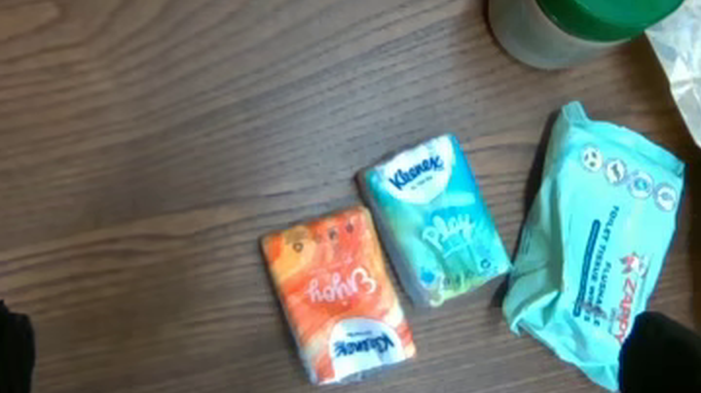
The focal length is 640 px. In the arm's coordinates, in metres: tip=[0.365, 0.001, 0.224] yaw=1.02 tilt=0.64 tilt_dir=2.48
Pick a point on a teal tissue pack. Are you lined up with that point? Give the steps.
Teal tissue pack: at (421, 189)
Spot straight below the gripper: (284, 263)
Error right in the picture ~ 0.065 m
Error up in the picture ~ 0.035 m
Picture right, in the arm's axes = (cos(yaw), sin(yaw)) = (cos(1.02), sin(1.02)) = (0.523, 0.852)
Picture up, in the arm's axes = (-sin(yaw), cos(yaw)) = (-0.852, 0.523)
Move = error right * picture right + error up * picture up = 0.065 * (0.523, 0.852) + 0.035 * (-0.852, 0.523) = (0.004, 0.074) m
Target = tip + move = (0.365, 0.001) + (0.004, 0.074) = (0.369, 0.075) m
Distance to move = sqrt(0.004**2 + 0.074**2) = 0.074 m
Lined up (within 0.02 m)? 0.074 >= 0.02, so no
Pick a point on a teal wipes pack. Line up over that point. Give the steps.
Teal wipes pack: at (598, 230)
Spot straight below the gripper: (284, 263)
Error right in the picture ~ 0.156 m
Error up in the picture ~ 0.017 m
Picture right, in the arm's axes = (cos(yaw), sin(yaw)) = (cos(1.02), sin(1.02)) = (0.523, 0.852)
Picture up, in the arm's axes = (-sin(yaw), cos(yaw)) = (-0.852, 0.523)
Move = error right * picture right + error up * picture up = 0.156 * (0.523, 0.852) + 0.017 * (-0.852, 0.523) = (0.067, 0.142) m
Target = tip + move = (0.365, 0.001) + (0.067, 0.142) = (0.432, 0.143) m
Distance to move = sqrt(0.067**2 + 0.142**2) = 0.157 m
Lined up before the move (within 0.02 m)? 0.157 >= 0.02, so no
